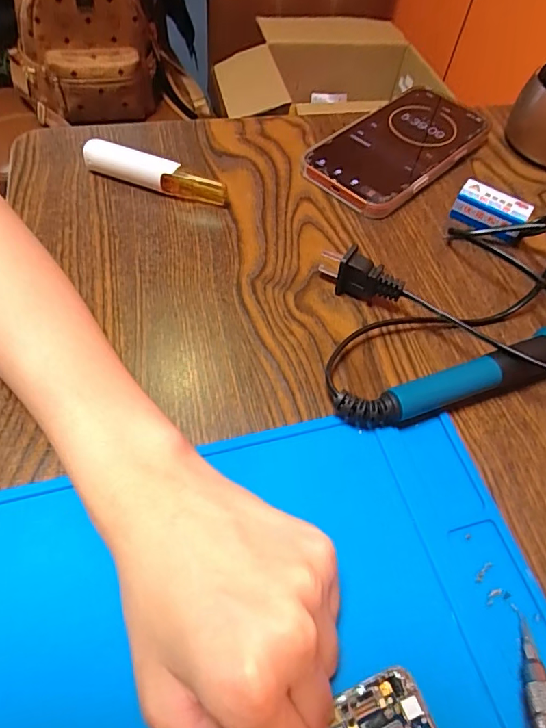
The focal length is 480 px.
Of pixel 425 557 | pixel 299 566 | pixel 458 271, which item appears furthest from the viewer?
pixel 458 271

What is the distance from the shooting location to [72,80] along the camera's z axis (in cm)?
79.9

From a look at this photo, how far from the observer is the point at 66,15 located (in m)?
0.743

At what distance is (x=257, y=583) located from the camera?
6.14 inches

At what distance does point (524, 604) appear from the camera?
0.680 feet

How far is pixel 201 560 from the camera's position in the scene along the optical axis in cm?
16.5

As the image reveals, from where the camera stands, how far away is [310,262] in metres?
0.314

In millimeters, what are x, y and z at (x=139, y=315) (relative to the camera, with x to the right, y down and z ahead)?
(-77, -28, 281)

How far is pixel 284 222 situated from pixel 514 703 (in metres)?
0.286

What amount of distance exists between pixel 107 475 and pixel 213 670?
81 mm

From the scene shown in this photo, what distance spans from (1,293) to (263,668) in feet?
0.640

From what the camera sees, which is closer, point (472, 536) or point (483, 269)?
point (472, 536)

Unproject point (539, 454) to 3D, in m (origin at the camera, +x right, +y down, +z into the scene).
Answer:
(0.138, 0.047, 0.251)

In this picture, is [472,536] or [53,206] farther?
[53,206]

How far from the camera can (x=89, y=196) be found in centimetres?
33.6

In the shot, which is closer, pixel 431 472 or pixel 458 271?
pixel 431 472

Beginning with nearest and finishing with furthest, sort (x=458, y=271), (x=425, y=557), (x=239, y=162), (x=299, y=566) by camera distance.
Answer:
(x=299, y=566) < (x=425, y=557) < (x=458, y=271) < (x=239, y=162)

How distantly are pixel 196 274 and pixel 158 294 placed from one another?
0.028m

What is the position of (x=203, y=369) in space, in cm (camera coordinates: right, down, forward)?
(-3.8, 0.3, 26.4)

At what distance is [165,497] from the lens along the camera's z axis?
7.23 inches

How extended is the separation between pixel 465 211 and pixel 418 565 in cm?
24.4

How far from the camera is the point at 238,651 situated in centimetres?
14.0

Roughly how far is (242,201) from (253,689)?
0.297 meters
